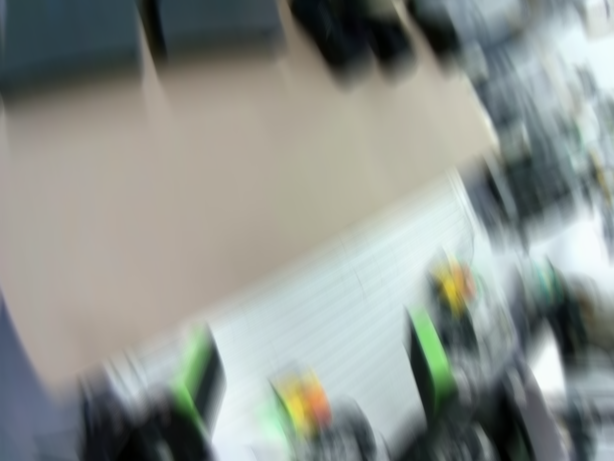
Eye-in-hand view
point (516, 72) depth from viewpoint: 3.164 m
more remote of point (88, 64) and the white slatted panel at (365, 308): The white slatted panel at (365, 308)
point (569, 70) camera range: 1.932 m
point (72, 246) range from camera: 0.372 m
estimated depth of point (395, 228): 0.836 m
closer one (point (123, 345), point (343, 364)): Point (123, 345)
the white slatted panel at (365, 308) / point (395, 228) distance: 0.217 m
